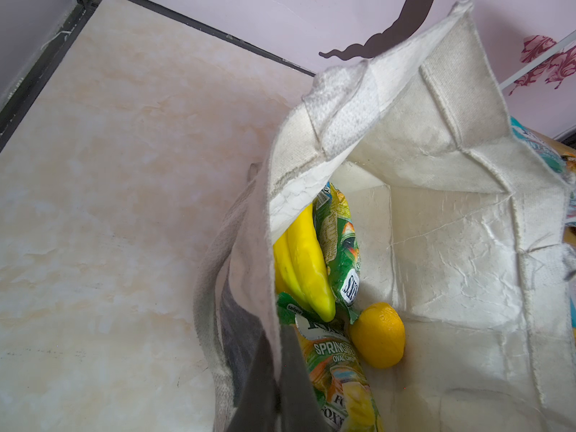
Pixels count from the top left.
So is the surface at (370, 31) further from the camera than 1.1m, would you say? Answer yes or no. no
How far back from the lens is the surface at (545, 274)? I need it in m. 0.211m
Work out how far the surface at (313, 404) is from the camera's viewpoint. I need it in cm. 5.9cm
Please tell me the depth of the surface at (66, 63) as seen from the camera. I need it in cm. 33.4cm
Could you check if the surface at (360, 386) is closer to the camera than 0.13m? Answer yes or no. no
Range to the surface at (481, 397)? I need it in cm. 23.5cm
